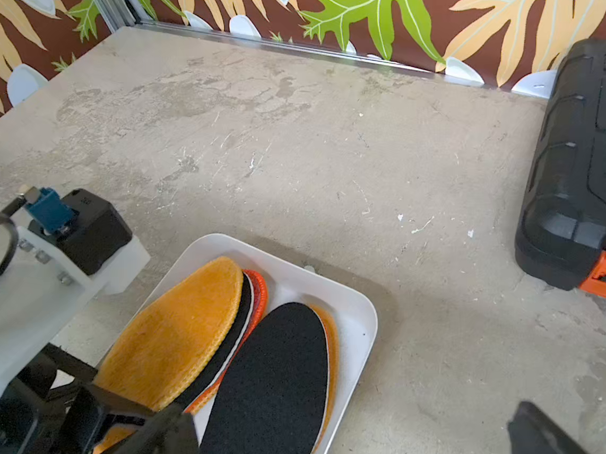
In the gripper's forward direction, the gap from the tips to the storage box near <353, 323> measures 180 millimetres.
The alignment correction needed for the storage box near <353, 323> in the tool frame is 4 millimetres to the right and 126 millimetres down.
